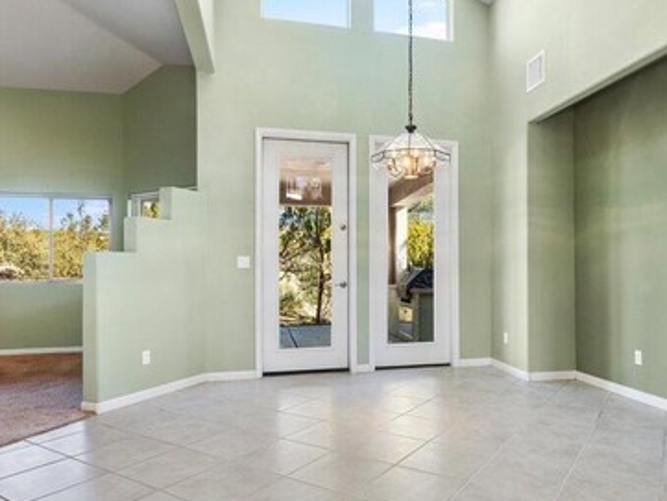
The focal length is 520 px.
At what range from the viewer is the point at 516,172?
197 inches

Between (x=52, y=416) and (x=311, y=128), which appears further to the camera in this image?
(x=311, y=128)

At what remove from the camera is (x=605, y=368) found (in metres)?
4.45

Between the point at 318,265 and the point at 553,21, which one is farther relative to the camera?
the point at 318,265

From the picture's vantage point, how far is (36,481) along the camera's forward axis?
9.87ft

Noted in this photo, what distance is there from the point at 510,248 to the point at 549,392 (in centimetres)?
146

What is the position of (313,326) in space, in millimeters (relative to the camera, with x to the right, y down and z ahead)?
(-174, 770, 5426)

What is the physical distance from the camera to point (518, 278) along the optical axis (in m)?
4.97

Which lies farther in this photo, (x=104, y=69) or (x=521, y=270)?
(x=104, y=69)

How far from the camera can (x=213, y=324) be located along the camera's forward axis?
522 centimetres

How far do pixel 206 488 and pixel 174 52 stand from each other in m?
4.82

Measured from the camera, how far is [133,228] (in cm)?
462

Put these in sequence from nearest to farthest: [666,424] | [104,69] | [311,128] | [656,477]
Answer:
[656,477], [666,424], [311,128], [104,69]

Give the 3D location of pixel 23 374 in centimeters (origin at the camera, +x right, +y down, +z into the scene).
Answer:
(-317, 128, 588)

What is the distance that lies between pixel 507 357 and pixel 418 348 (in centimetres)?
93

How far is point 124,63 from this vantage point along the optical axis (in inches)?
250

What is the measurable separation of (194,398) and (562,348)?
133 inches

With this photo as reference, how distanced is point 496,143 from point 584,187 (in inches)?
44.5

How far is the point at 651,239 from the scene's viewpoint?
3.91 m

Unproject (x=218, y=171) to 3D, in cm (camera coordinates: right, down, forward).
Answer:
(-108, -78, 523)

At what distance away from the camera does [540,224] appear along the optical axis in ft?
15.7

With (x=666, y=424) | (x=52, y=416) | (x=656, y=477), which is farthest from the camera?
(x=52, y=416)

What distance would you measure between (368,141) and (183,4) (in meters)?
2.21
